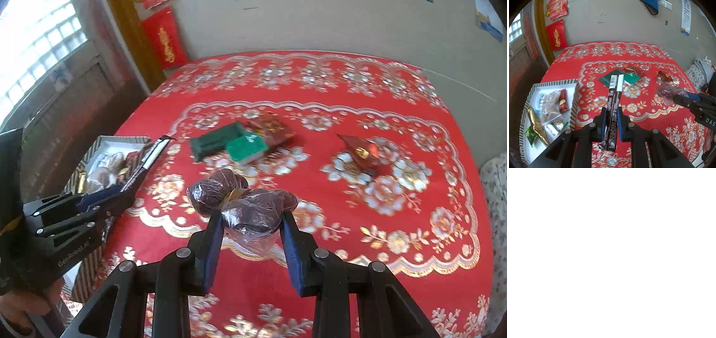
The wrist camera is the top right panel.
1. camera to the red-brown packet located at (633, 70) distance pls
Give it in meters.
About 0.28 meters
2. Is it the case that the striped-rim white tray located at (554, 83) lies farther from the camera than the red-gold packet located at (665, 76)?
No
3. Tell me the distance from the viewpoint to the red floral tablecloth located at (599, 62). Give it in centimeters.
About 35 centimeters
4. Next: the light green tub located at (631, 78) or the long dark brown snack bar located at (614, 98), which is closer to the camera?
The long dark brown snack bar
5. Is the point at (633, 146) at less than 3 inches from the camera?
Yes
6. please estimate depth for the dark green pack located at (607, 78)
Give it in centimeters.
About 27 centimeters
